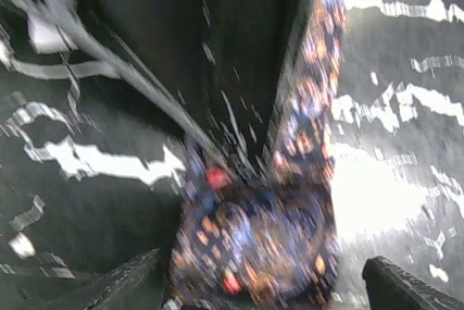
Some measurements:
Measured sideways from the fingers, the position of the patterned fabric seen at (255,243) is 0.004 m left.
